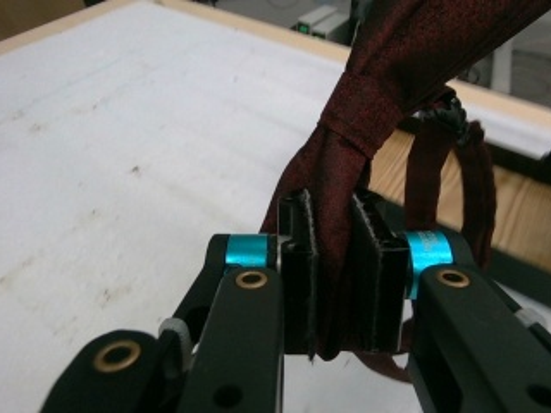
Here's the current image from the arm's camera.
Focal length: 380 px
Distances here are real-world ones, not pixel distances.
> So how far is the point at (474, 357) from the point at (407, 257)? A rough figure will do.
about 3 centimetres
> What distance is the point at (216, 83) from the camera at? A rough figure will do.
about 39 centimetres
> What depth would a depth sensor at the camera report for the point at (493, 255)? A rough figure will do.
about 22 centimetres
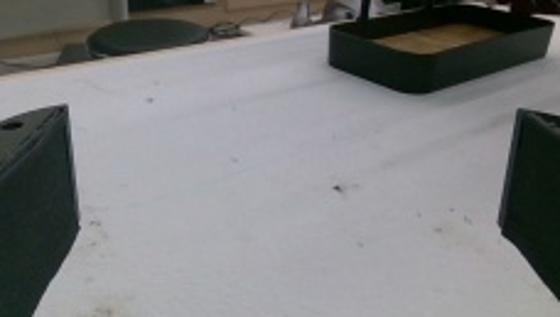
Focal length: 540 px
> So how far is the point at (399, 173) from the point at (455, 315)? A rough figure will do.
about 12 centimetres
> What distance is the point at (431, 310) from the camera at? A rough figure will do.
about 21 centimetres
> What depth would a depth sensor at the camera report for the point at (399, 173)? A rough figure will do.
about 31 centimetres
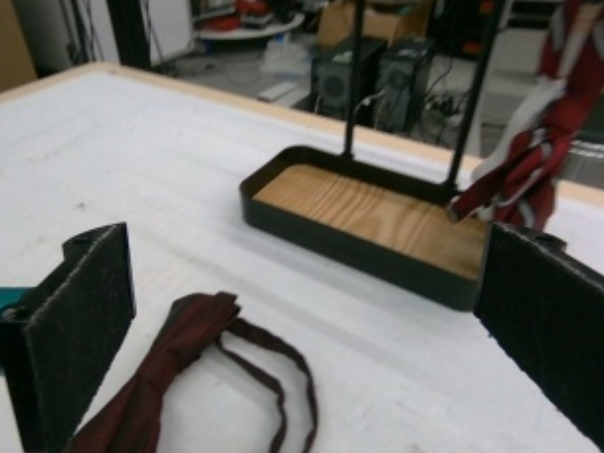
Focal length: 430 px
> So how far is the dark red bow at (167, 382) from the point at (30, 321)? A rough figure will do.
about 18 centimetres
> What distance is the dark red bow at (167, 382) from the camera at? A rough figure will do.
about 22 centimetres
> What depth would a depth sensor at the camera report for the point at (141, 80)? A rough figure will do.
about 63 centimetres
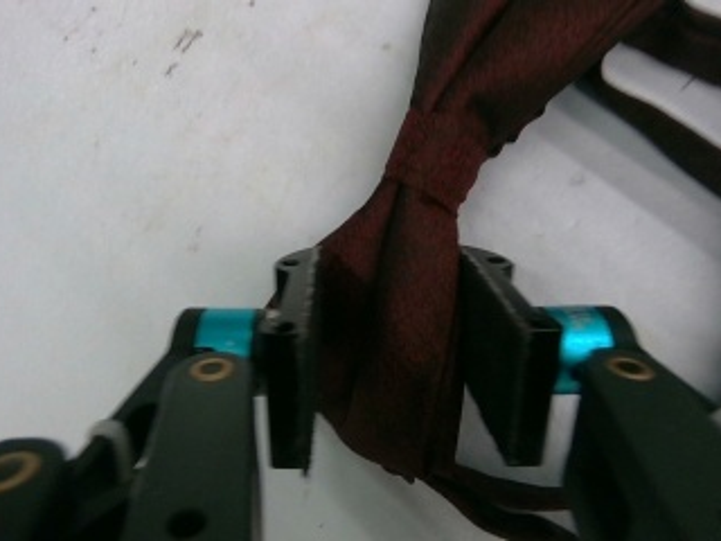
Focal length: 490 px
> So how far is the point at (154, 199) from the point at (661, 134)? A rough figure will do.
about 12 centimetres
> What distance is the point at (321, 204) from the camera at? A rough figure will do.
about 12 centimetres
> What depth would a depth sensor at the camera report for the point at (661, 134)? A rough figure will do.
about 11 centimetres
